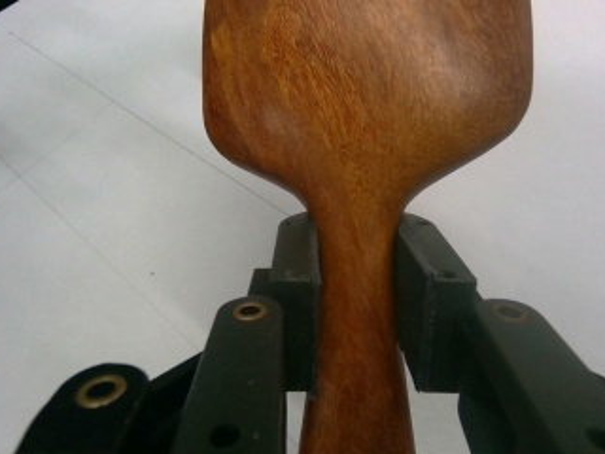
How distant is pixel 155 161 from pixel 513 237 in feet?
0.792

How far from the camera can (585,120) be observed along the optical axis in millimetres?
251

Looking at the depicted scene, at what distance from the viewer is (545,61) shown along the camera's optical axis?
0.926ft

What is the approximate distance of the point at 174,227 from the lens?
0.875 feet

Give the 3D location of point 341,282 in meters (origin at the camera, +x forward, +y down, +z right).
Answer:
(0.086, 0.012, 0.008)

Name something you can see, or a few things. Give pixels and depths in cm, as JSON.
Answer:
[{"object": "hairbrush", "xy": [367, 122], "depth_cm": 8.5}]

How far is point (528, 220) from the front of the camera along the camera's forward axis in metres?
0.225

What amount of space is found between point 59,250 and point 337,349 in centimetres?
25.4

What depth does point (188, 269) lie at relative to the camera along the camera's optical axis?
0.249 m

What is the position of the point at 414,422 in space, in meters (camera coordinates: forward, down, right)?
(0.185, 0.089, 0.051)

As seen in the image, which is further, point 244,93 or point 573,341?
point 573,341

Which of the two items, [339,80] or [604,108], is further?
[604,108]

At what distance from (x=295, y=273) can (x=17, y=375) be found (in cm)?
23.8

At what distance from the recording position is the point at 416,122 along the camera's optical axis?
0.278 feet

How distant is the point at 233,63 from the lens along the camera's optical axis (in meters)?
0.088

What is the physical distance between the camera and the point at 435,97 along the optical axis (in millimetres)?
84

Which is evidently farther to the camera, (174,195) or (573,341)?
(174,195)

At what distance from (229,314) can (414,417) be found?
152mm
